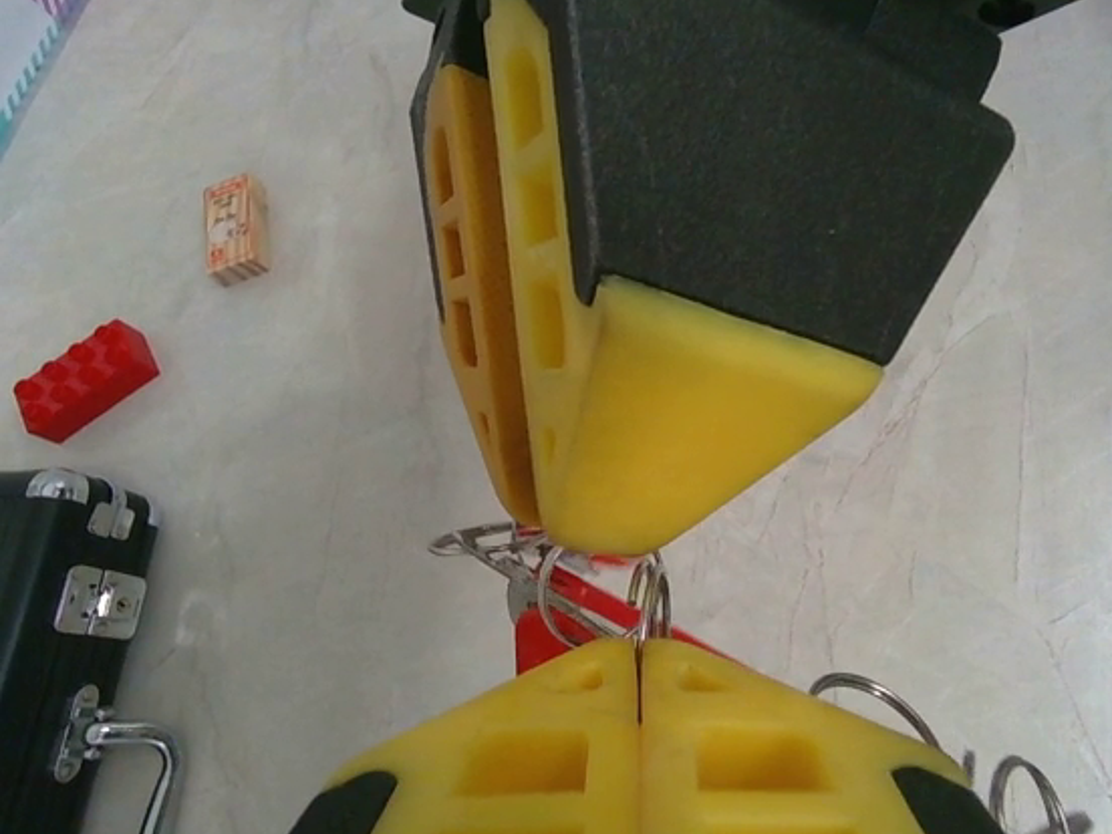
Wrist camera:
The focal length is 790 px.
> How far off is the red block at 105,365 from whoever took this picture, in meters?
0.402 m or so.
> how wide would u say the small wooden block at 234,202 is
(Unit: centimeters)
About 3.1 cm.
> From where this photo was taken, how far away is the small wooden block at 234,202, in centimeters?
43.3 cm or so.
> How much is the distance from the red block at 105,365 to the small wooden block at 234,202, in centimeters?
It's about 10.9 cm.
